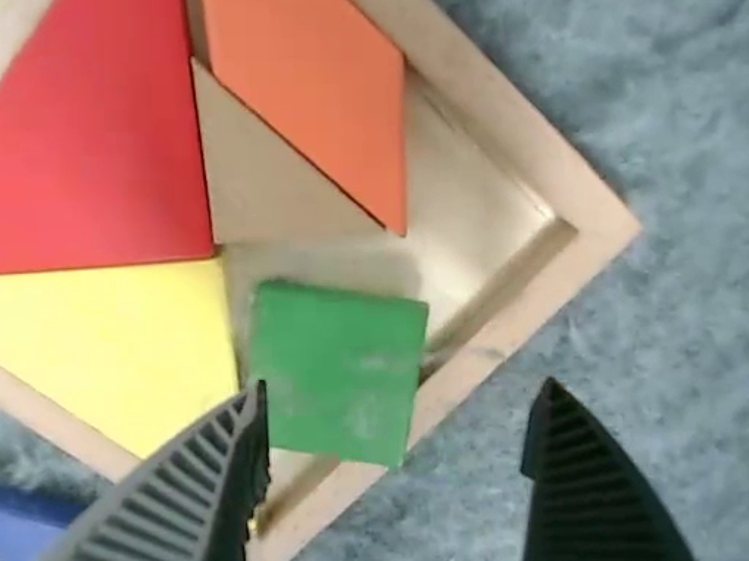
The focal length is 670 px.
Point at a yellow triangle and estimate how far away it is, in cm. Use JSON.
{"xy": [91, 351], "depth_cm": 13.6}
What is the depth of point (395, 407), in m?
0.141
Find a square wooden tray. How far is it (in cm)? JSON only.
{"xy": [579, 215], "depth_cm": 12.3}
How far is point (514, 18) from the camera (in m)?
0.113
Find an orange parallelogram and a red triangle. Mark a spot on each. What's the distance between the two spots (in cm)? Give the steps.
Orange parallelogram: at (303, 78), depth ≈ 11.3 cm
Red triangle: at (77, 131), depth ≈ 11.5 cm
Gap in the image plane ≈ 4.0 cm
Depth gap = 11.5 - 11.3 = 0.2 cm
Distance = sqrt(gap in the image plane^2 + depth gap^2) = sqrt(4.0^2 + 0.2^2) = 4.0 cm
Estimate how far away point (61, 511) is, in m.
0.159
